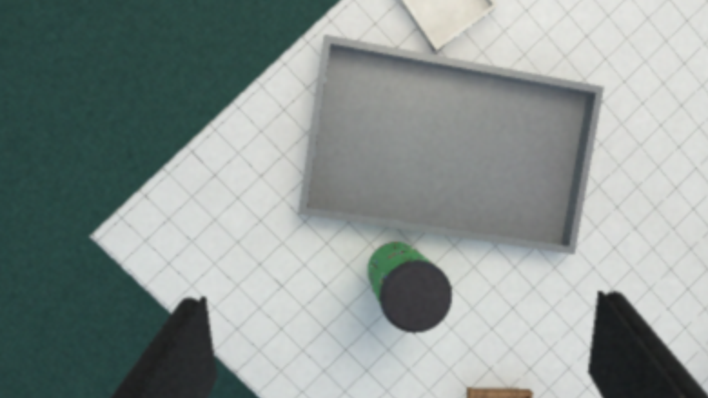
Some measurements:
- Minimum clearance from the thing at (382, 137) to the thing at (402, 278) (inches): 0.5
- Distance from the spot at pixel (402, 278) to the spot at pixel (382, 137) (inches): 6.7
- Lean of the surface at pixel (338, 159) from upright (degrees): 90
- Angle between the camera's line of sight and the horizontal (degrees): 87
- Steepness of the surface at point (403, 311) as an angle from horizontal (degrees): 1
